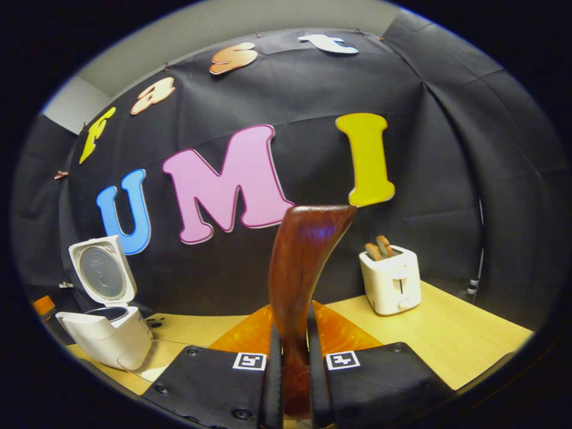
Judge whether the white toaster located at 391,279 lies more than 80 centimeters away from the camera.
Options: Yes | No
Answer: No
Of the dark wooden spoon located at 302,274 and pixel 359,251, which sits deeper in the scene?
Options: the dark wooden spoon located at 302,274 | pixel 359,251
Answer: pixel 359,251
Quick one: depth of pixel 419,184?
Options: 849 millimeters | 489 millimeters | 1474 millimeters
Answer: 489 millimeters
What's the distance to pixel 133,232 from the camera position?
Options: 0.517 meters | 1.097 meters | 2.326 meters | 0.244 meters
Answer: 0.517 meters
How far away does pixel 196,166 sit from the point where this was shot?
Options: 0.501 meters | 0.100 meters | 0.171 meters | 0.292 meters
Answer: 0.501 meters
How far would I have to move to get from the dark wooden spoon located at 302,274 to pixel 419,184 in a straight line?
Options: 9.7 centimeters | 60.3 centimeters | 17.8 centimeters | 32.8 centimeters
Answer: 60.3 centimeters
